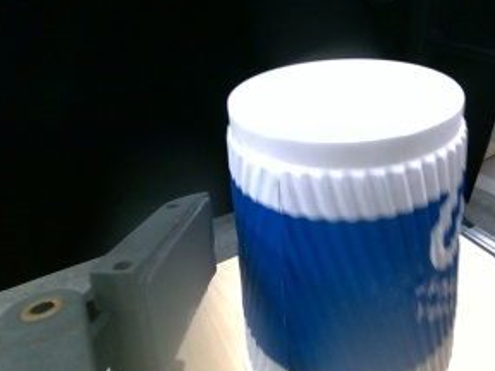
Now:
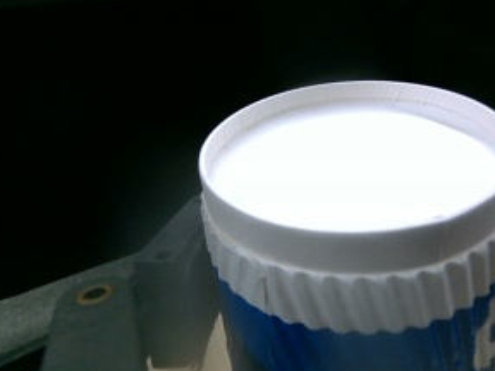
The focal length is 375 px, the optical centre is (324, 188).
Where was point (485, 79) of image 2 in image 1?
[474, 78]
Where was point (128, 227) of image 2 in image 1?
[120, 222]
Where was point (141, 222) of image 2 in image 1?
[134, 217]
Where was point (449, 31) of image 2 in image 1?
[439, 30]
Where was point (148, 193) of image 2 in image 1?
[141, 187]
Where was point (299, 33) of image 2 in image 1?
[292, 30]
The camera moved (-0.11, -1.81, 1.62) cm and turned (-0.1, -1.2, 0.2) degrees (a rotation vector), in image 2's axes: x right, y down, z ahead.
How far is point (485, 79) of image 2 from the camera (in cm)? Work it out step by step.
In image 1: (474, 78)
Lens distortion: small
Corrected for the turn = (474, 78) rotated by (0.1, 1.2, -0.2) degrees = (483, 76)
Parallax in y = 76 − 79 = -3 px, too small to triangulate
Depth by eye ≈ 125.1 cm
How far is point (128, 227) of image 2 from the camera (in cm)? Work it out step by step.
In image 1: (120, 222)
Lens distortion: small
Corrected for the turn = (120, 222) rotated by (0.1, 1.2, -0.2) degrees = (130, 222)
Parallax in y = 222 − 227 = -5 px, too small to triangulate
Depth by eye ≈ 124.5 cm
